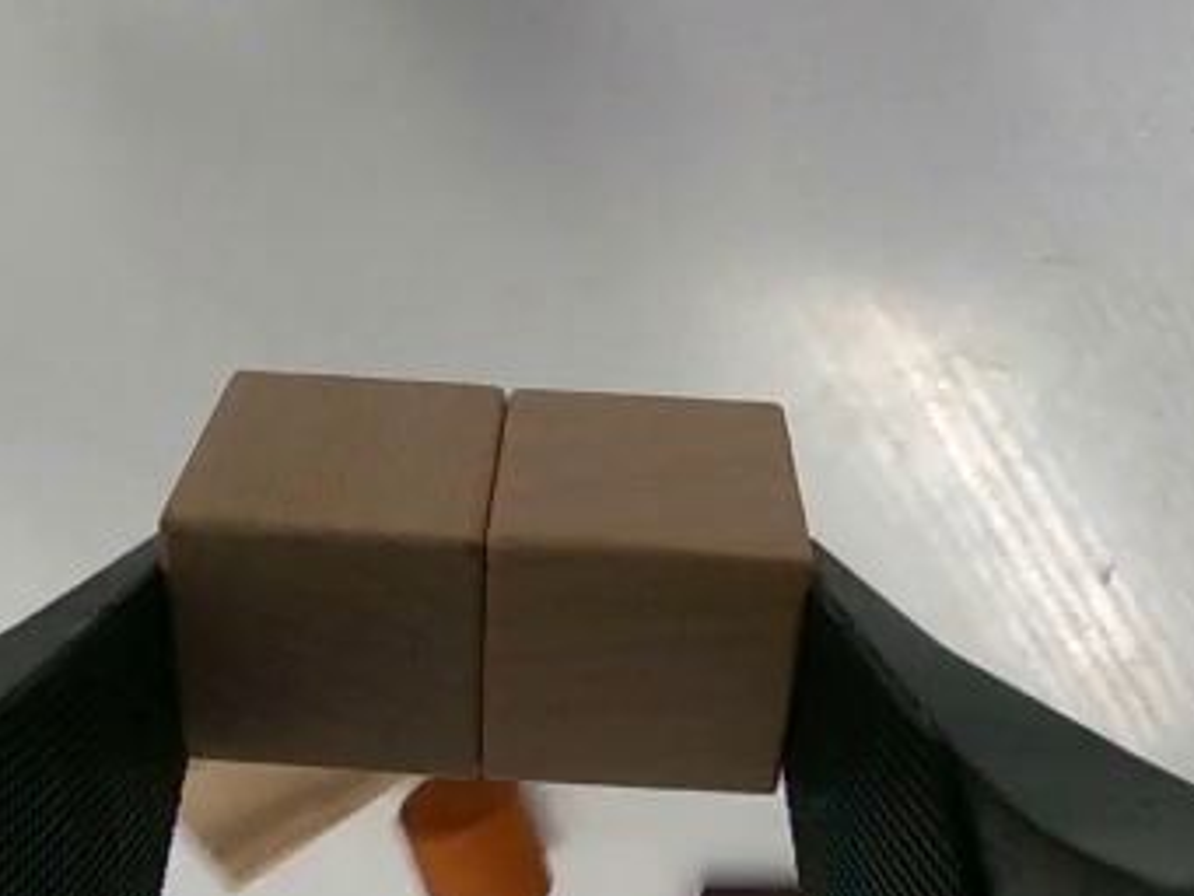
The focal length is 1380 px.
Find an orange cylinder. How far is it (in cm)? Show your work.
Pixel: (474, 852)
Endpoints: (417, 876), (542, 829)
Apparent size = √((542 − 417)² + (876 − 829)²) = 134 px
True size ≈ 3.1 cm
Depth = focal length × true size / apparent size = 1380 × 3.1 / 134 = 31.9 cm
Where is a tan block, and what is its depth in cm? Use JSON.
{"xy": [264, 820], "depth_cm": 28.8}
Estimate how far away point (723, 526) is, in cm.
12.7
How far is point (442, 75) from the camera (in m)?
0.27
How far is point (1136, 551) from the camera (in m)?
0.27
